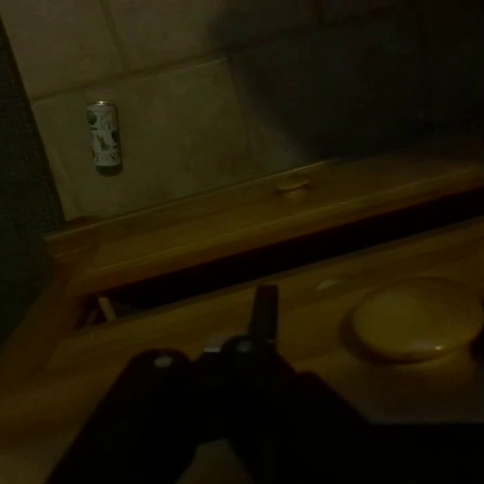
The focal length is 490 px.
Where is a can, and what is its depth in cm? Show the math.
Position in the image: (105, 136)
Edge pixels: (100, 100), (108, 173)
Apparent size = √((108 - 100)² + (173 - 100)²) = 73 px
Physical size ≈ 10.5 cm
Distance = focal length × physical size / apparent size = 490 × 10.5 / 73 = 70.5 cm
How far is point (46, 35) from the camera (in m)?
0.66
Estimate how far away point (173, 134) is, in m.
0.74
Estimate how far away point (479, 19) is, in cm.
72.8
